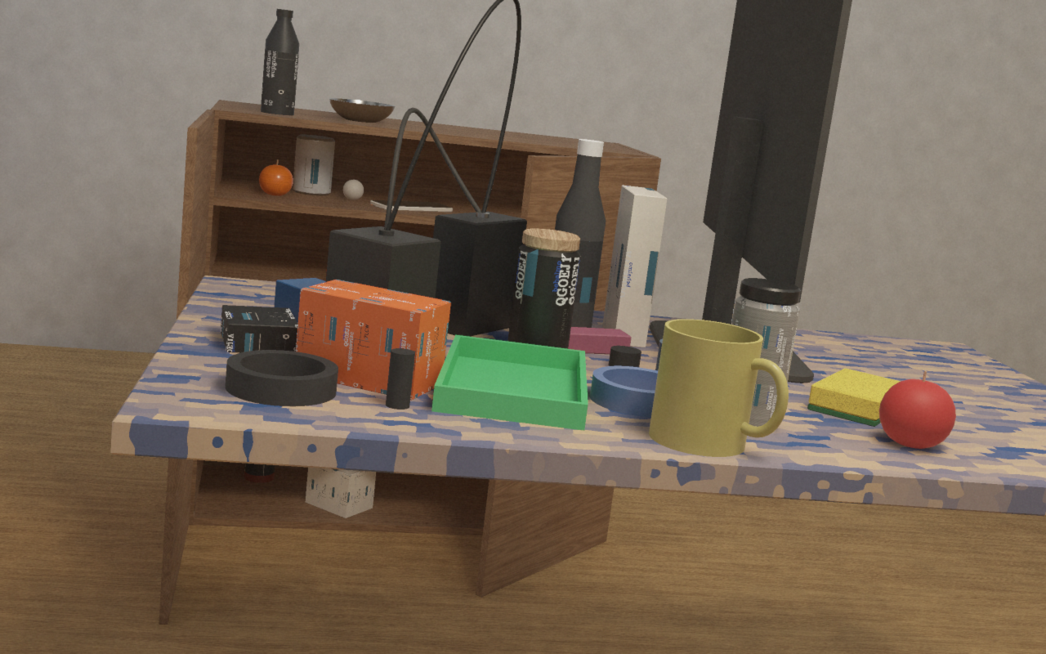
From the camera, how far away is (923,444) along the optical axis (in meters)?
1.136

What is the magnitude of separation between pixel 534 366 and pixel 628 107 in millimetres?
2358

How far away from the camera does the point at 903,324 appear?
384.9cm

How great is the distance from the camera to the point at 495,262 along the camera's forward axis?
1395 millimetres

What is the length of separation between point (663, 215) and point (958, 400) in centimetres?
39.5

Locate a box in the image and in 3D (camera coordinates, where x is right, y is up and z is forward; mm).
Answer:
[258, 329], at (-263, -2, 1200)

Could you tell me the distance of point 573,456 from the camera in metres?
1.022

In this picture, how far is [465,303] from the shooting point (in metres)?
1.367

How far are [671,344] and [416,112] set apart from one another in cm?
48.5

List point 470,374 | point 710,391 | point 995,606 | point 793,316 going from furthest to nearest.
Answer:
point 995,606 → point 470,374 → point 793,316 → point 710,391

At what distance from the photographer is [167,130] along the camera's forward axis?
3288 mm

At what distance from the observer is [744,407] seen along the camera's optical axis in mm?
1058

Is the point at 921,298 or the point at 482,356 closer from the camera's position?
the point at 482,356

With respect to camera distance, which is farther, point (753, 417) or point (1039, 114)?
point (1039, 114)

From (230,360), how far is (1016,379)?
979mm

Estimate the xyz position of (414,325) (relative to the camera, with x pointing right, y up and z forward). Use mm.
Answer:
(-98, 1, 1097)

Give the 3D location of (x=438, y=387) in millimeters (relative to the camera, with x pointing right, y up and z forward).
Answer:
(-76, -54, 1081)

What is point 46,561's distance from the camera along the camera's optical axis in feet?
6.819
